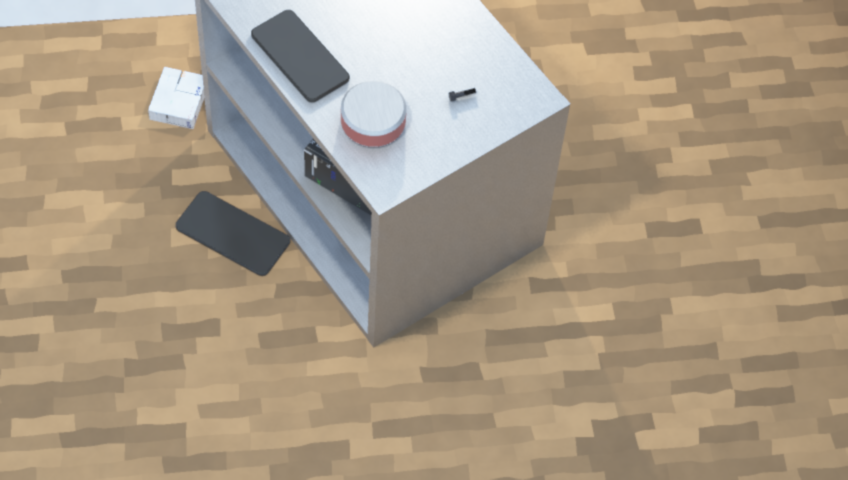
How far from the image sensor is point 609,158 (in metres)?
2.934

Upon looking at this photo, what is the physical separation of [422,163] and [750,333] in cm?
61.9

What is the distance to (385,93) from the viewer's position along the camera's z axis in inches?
97.83

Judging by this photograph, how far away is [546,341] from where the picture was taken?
9.098 feet

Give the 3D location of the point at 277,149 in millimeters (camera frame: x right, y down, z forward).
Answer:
(-205, -126, 2688)

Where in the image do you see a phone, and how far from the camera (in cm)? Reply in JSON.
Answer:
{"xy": [300, 55], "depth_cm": 254.2}

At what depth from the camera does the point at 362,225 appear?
263.2cm

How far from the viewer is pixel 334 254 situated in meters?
2.812

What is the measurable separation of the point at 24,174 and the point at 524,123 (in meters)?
0.816

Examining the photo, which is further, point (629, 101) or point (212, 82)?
point (629, 101)

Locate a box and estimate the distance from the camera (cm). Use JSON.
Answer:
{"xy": [177, 98], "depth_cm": 292.4}

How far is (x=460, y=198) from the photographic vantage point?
2.546 meters

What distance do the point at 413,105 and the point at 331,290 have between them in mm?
390

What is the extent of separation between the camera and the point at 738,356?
2.774m

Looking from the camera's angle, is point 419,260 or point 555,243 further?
point 555,243

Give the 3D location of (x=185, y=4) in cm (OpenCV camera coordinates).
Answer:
(-48.0, -47.4, 387.4)

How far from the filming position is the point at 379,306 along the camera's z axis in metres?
2.656

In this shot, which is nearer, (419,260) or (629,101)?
(419,260)

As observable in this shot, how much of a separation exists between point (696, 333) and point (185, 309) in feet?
2.428
